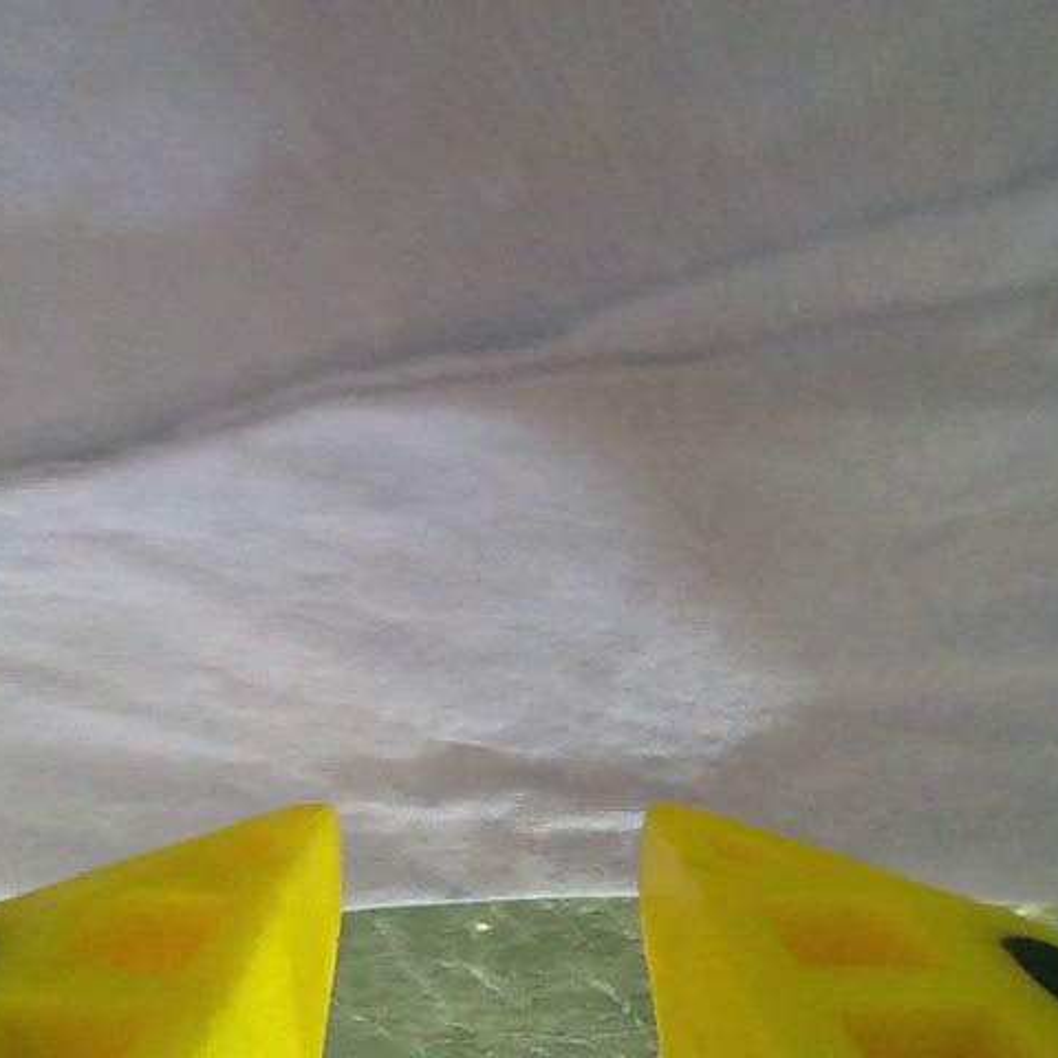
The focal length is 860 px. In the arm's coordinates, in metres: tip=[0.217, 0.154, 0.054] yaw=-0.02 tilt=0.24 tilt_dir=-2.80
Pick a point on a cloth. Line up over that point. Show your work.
Cloth: at (492, 428)
Where the gripper would land: (552, 620)
Gap right in the picture ≈ -0.009 m
Gap up in the picture ≈ 0.031 m
Picture right, in the arm's axes = (cos(yaw), sin(yaw)) = (cos(-0.02), sin(-0.02)) = (1.000, -0.020)
Picture up, in the arm's axes = (-sin(yaw), cos(yaw)) = (0.020, 1.000)
Move = gap right * picture right + gap up * picture up = -0.009 * (1.000, -0.020) + 0.031 * (0.020, 1.000) = (-0.008, 0.031) m
Goal = tip + move = (0.217, 0.154) + (-0.008, 0.031) = (0.209, 0.185) m
Distance to move = sqrt((-0.008)^2 + 0.031^2) = 0.032 m
Lined up before moving (within 0.02 m)? 0.032 >= 0.02, so no
